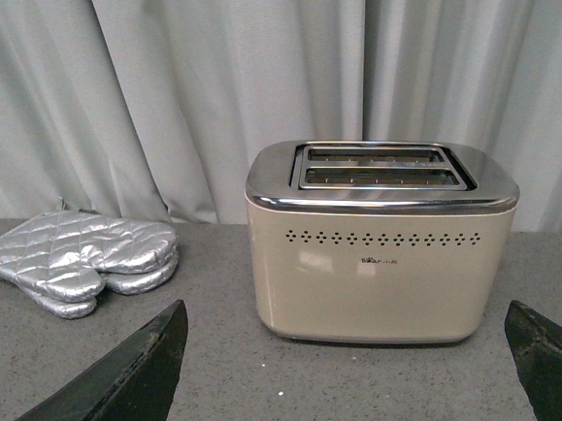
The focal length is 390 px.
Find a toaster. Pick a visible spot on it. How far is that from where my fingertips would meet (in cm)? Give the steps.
Where the fingertips would meet: at (337, 310), depth ≈ 10.0 cm
Toaster: at (379, 238), depth ≈ 33.7 cm
Forward = object depth − fingertip depth = 33.7 − 10.0 = 23.7 cm
Right of the fingertips ≈ 5.5 cm
Down from the fingertips ≈ -1.0 cm
Total distance = √(forward² + right² + down²) = √(23.7² + 5.5² + (-1.0)²) = 24.4 cm
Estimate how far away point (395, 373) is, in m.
0.387
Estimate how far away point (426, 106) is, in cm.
58.8
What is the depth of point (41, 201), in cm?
63.4
